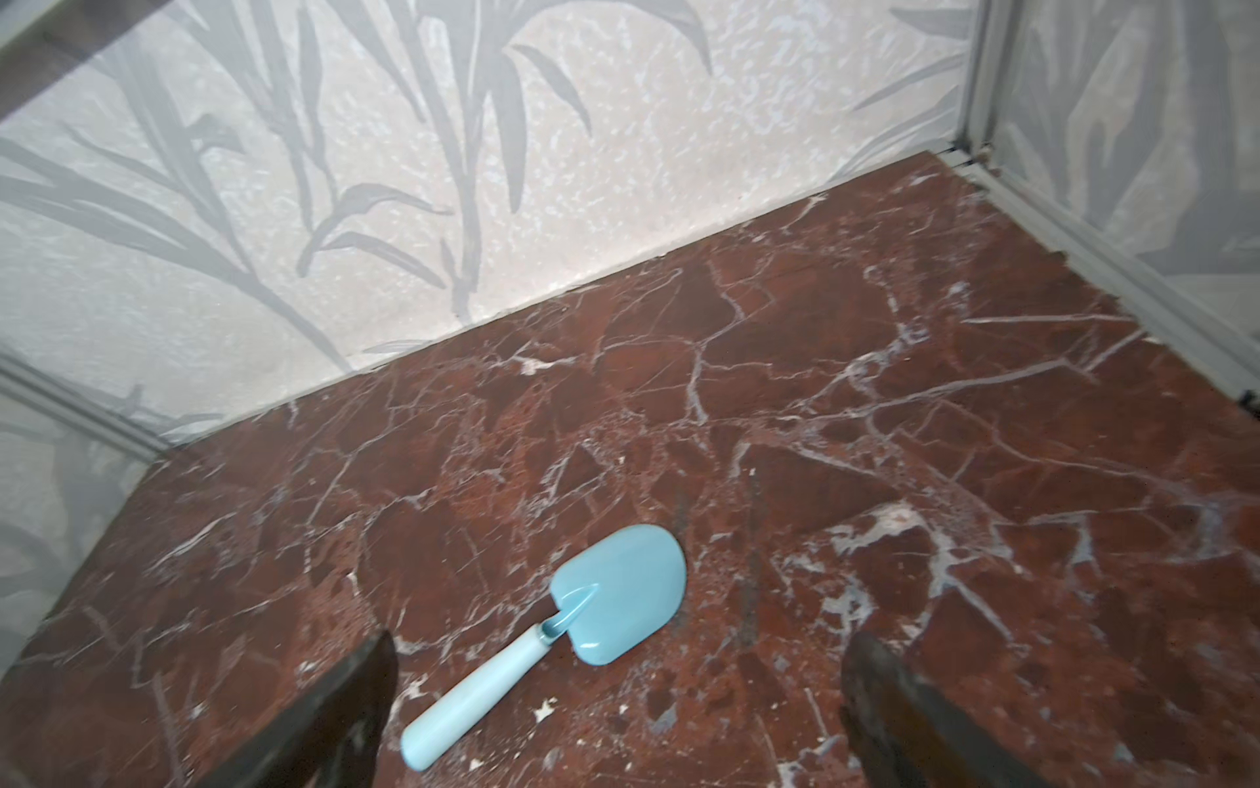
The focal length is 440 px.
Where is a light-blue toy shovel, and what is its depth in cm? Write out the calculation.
Pixel: (619, 586)
Endpoints: (407, 727), (682, 552)
Size in the image = sqrt((682 - 407)^2 + (727 - 552)^2) = 326 px
Real size ≈ 19.8 cm
Distance = focal length * real size / size in the image = 440 * 19.8 / 326 = 26.7 cm
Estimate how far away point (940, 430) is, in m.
0.280
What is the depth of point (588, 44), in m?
0.401
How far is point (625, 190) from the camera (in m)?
0.492
